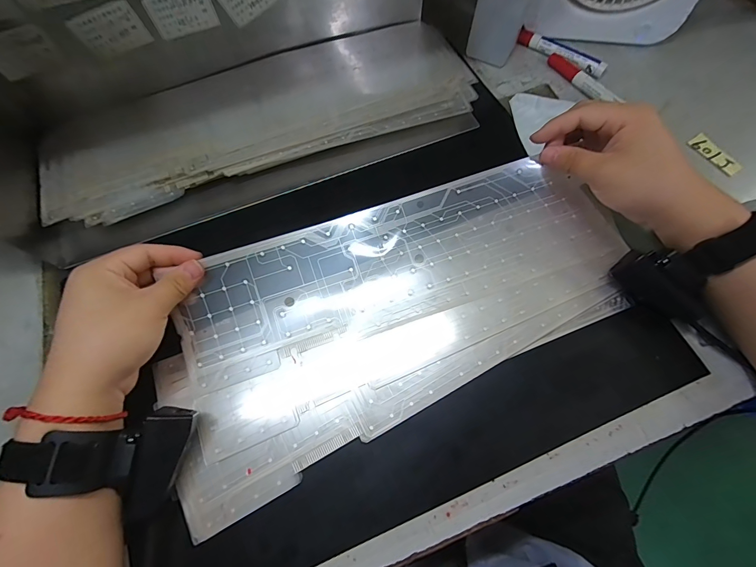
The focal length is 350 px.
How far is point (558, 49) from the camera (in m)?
0.430
